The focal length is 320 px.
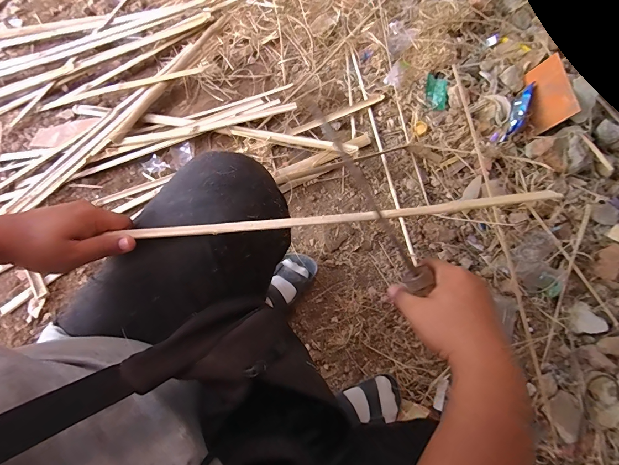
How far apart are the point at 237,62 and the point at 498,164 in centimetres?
85.0

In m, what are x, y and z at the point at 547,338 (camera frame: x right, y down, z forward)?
(0.552, 0.245, 0.742)

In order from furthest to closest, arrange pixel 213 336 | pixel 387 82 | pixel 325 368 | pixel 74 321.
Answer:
pixel 387 82
pixel 325 368
pixel 74 321
pixel 213 336

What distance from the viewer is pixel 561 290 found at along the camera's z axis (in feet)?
2.444

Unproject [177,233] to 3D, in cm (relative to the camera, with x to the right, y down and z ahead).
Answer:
(-14.9, 0.2, 36.1)

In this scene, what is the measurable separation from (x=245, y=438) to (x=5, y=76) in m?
1.383

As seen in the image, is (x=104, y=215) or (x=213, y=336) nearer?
(x=213, y=336)

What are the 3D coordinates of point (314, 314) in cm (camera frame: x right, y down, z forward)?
(1.1, 19.6, 76.4)

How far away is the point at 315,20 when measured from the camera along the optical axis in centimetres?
104.2

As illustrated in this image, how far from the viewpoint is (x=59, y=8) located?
1189 millimetres

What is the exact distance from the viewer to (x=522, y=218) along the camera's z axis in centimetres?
82.2

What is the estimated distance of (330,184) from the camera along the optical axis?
88.0 cm

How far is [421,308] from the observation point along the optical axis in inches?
12.33

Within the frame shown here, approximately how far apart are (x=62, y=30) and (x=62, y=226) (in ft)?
4.028

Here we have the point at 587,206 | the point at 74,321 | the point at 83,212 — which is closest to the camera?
the point at 83,212

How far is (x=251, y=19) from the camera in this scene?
3.451 ft

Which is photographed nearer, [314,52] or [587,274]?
[587,274]

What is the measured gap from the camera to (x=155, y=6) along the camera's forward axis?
118.9cm

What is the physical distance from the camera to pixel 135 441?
0.798 feet

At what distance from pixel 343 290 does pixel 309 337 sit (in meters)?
0.137

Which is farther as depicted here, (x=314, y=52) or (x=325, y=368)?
(x=314, y=52)

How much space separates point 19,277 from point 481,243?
116.1 centimetres

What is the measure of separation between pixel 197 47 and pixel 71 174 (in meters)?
0.542
